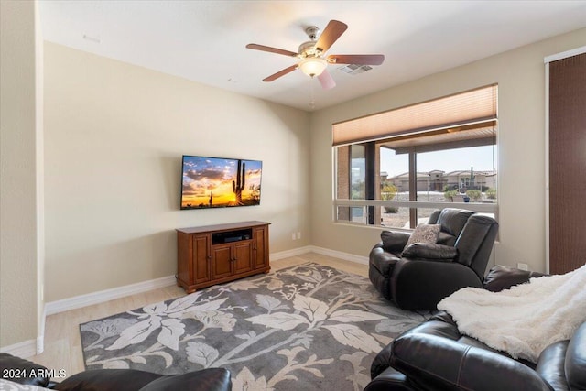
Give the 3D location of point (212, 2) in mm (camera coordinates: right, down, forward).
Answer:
(-686, -1655, 2314)

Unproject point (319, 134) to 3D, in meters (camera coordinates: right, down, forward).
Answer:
(0.52, -1.23, 5.43)

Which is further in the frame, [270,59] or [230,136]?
[230,136]

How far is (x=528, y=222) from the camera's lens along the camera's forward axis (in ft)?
10.1

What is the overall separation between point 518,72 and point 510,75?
77mm

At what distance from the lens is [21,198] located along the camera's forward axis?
2.06 m

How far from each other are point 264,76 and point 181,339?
10.9 ft

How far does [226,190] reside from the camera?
420 cm

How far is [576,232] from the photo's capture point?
2764 mm

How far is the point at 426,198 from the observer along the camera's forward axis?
4062mm

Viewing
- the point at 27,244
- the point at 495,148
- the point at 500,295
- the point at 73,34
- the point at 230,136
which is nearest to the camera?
the point at 500,295

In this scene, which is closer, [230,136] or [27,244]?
[27,244]

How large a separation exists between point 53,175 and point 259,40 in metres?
2.67

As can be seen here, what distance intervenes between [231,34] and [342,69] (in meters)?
1.52

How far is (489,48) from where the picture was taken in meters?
3.14

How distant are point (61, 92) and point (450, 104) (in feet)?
15.7

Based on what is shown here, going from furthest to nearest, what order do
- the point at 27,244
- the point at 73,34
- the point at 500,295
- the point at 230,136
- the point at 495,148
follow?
the point at 230,136, the point at 495,148, the point at 73,34, the point at 27,244, the point at 500,295

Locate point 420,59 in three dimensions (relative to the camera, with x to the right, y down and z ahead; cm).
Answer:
(160, -170, 338)

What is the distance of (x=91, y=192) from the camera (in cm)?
316

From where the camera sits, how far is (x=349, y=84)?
13.5 ft

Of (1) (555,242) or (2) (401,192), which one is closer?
(1) (555,242)

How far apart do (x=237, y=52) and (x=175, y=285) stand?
3124 millimetres

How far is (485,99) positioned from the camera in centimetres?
342
